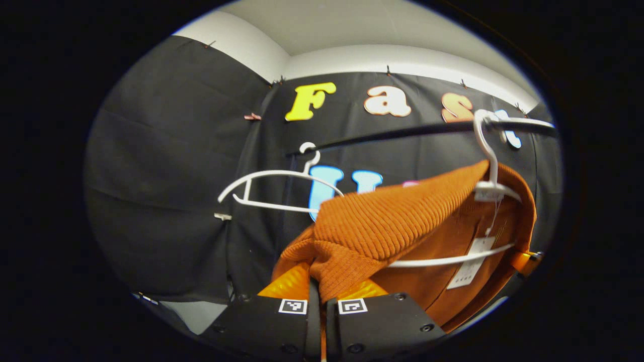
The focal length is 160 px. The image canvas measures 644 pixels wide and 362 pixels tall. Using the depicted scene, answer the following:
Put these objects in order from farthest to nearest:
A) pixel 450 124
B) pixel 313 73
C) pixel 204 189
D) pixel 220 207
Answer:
pixel 313 73
pixel 220 207
pixel 204 189
pixel 450 124

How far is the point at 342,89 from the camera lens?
0.774 meters

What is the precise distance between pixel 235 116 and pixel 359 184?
875mm

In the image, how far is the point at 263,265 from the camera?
0.813 m

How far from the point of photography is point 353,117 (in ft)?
2.365

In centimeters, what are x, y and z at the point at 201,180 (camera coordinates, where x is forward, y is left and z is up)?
(70.1, 65.5, 1.8)

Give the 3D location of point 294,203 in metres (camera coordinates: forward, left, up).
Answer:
(0.781, 0.136, -0.114)

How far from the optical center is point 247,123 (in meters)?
0.933

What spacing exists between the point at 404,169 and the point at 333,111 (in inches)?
19.19

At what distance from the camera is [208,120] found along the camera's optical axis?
0.673m

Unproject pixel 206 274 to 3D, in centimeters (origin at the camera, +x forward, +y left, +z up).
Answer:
(65.6, 73.2, -66.0)

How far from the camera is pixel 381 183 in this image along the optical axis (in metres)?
0.636

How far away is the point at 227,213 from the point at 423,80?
4.912 ft

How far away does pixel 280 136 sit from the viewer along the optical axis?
0.879 m

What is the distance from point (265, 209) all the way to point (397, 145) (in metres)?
0.767

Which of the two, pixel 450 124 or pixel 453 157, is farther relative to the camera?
pixel 453 157

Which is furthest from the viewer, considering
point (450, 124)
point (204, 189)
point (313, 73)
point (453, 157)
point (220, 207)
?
point (313, 73)

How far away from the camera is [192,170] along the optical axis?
0.643m

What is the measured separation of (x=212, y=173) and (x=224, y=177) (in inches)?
3.40

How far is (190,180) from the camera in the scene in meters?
0.640

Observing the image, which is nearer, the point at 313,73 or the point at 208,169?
the point at 208,169

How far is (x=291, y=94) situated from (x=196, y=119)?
634 millimetres
